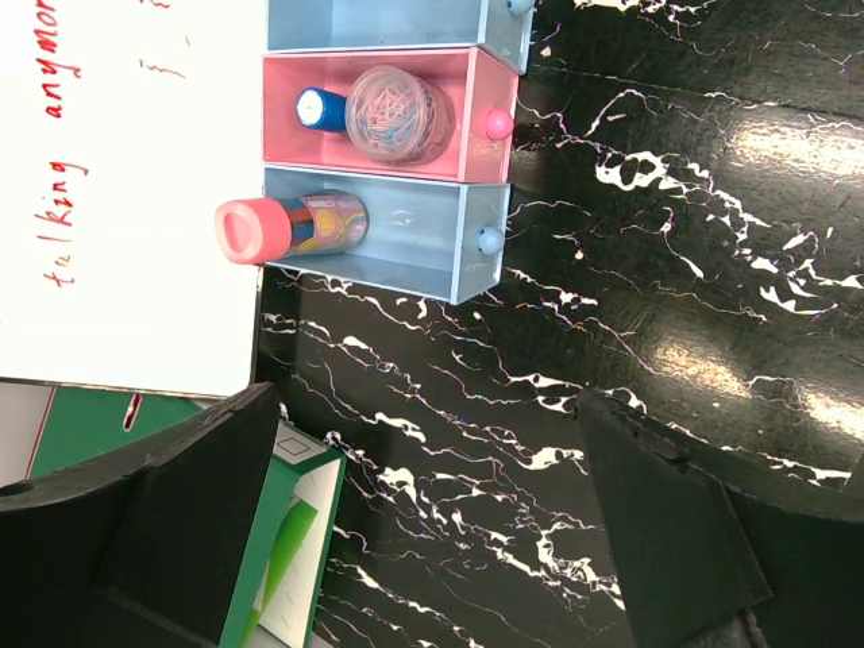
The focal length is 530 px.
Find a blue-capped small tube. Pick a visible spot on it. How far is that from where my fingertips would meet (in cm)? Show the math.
Where the fingertips would meet: at (427, 397), depth ~ 14.9 cm
Blue-capped small tube: at (320, 108), depth ~ 35.7 cm
Forward = object depth - fingertip depth = 35.7 - 14.9 = 20.8 cm
Right of the fingertips ~ -7.5 cm
Down from the fingertips ~ -16.9 cm
Total distance = sqrt(forward**2 + right**2 + down**2) = sqrt(20.8**2 + (-7.5)**2 + (-16.9)**2) = 27.8 cm
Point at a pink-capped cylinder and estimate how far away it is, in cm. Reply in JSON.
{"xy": [290, 227], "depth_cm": 35.1}
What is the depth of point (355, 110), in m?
0.36
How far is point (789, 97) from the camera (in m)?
0.29
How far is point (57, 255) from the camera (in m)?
0.44
